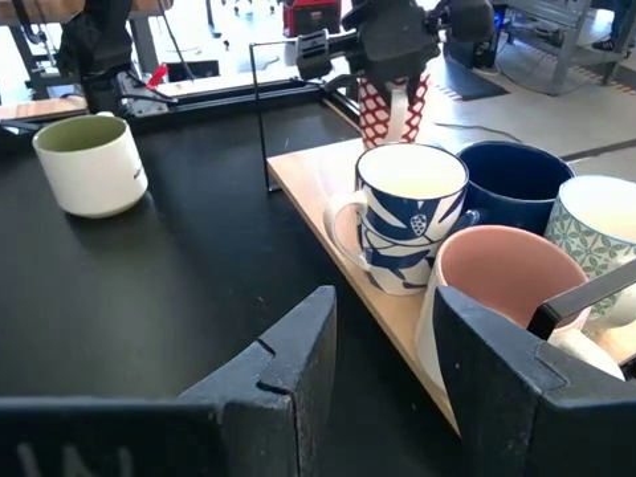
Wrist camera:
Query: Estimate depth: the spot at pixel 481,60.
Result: The spot at pixel 481,60 sits about 3224 millimeters away.
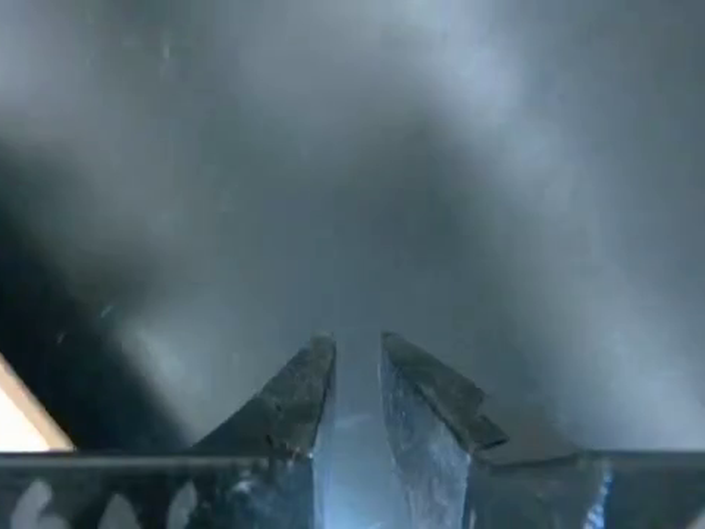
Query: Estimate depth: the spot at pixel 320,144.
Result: The spot at pixel 320,144 sits about 212 millimeters away.
